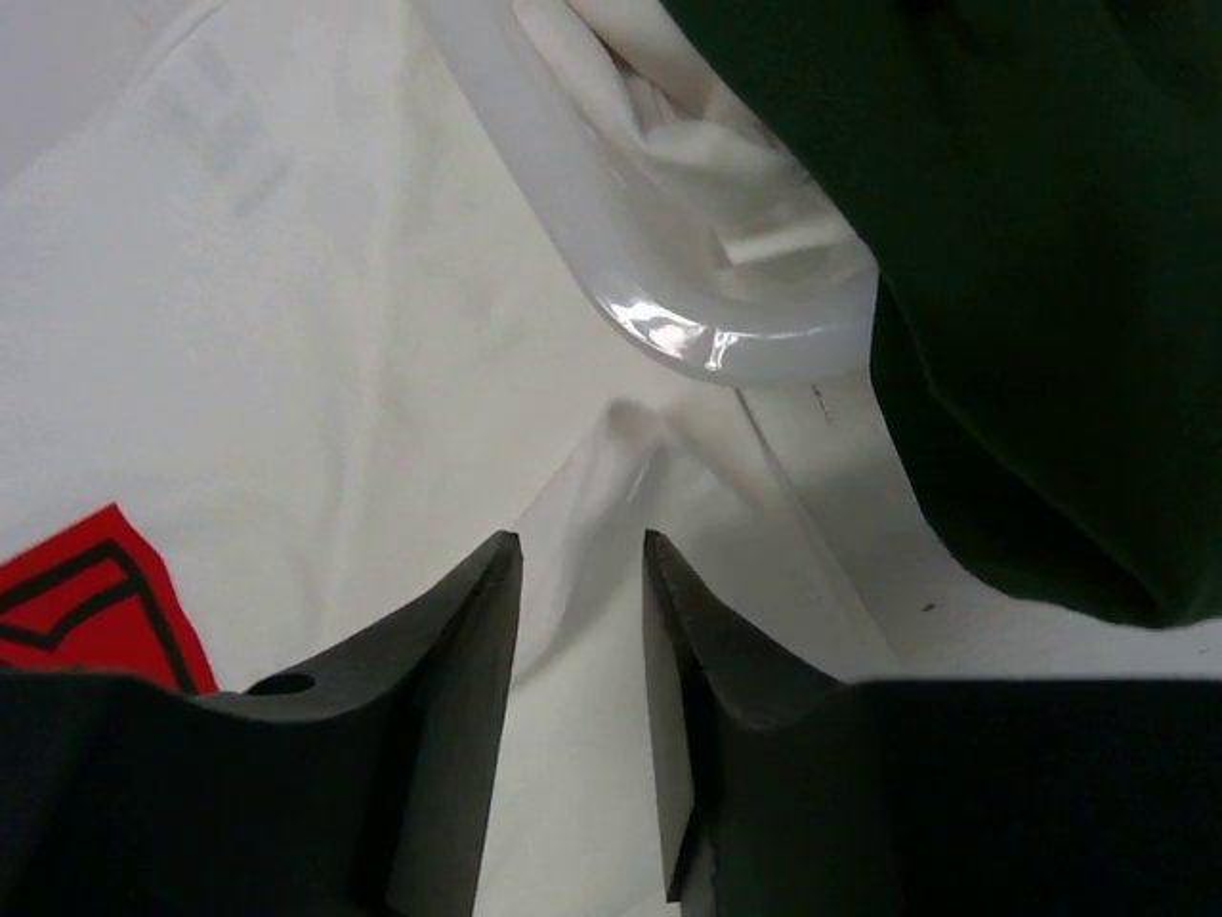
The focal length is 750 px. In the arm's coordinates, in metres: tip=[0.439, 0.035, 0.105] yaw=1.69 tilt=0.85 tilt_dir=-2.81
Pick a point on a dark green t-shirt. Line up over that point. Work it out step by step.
Dark green t-shirt: at (1032, 287)
Going straight down, the gripper lands at: (660, 505)
Error right in the image ≈ 0.072 m
Error up in the image ≈ 0.044 m
Image right, in the arm's axes = (cos(yaw), sin(yaw)) = (cos(1.69), sin(1.69)) = (-0.119, 0.993)
Image up, in the arm's axes = (-sin(yaw), cos(yaw)) = (-0.993, -0.119)
Move = error right · image right + error up · image up = 0.072 · (-0.119, 0.993) + 0.044 · (-0.993, -0.119) = (-0.052, 0.066) m
New position = tip + move = (0.439, 0.035) + (-0.052, 0.066) = (0.387, 0.101) m
Length of the move = √((-0.052)² + 0.066²) = 0.084 m
Lined up before the move (within 0.02 m)? 0.084 ≥ 0.02, so no
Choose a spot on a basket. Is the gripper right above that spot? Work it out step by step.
Basket: at (726, 344)
Going straight down, the gripper lands at: (660, 505)
Error right in the image ≈ 0.030 m
Error up in the image ≈ 0.040 m
Image right, in the arm's axes = (cos(yaw), sin(yaw)) = (cos(1.69), sin(1.69)) = (-0.119, 0.993)
Image up, in the arm's axes = (-sin(yaw), cos(yaw)) = (-0.993, -0.119)
Move = error right · image right + error up · image up = 0.030 · (-0.119, 0.993) + 0.040 · (-0.993, -0.119) = (-0.043, 0.025) m
New position = tip + move = (0.439, 0.035) + (-0.043, 0.025) = (0.396, 0.060) m
Length of the move = √((-0.043)² + 0.025²) = 0.050 m
Lined up (within 0.02 m)? 0.050 ≥ 0.02, so no
